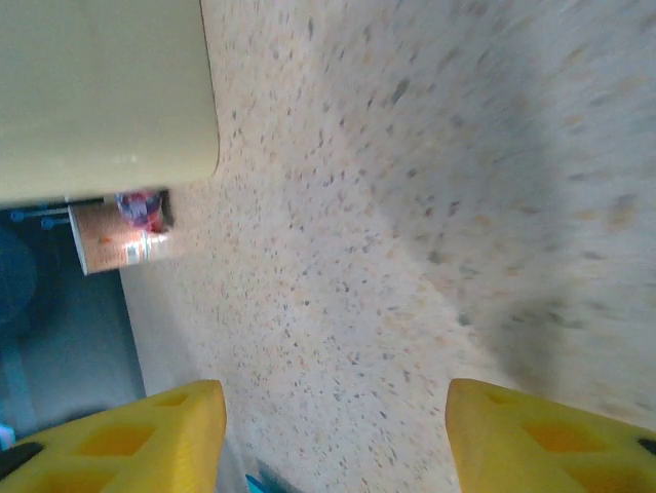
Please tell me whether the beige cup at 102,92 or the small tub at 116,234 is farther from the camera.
The small tub

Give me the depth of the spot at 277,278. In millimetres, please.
185 mm

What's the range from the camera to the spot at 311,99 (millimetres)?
137 mm

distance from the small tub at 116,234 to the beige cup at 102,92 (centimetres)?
27.6 cm

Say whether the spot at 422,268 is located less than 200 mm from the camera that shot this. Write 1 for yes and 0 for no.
1

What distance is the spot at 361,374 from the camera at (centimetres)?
14.3 cm

